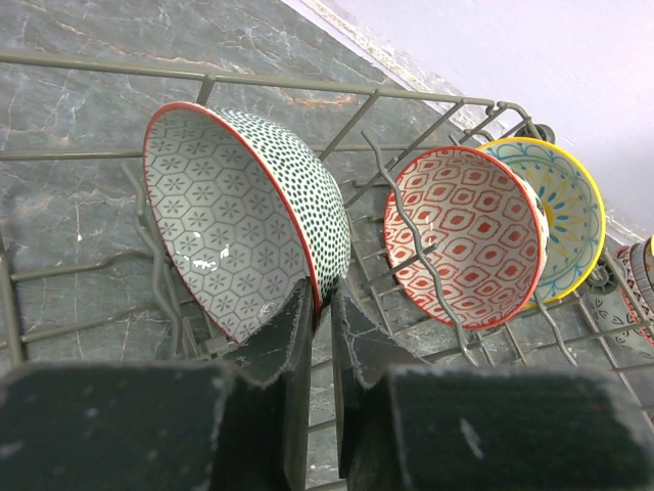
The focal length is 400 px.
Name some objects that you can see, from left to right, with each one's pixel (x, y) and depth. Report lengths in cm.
- red patterned bowl: [488, 228]; 28.5 cm
- metal dish rack: [565, 327]; 39.7 cm
- yellow rimmed bowl: [571, 201]; 28.0 cm
- red patterned bowl: [623, 255]; 38.5 cm

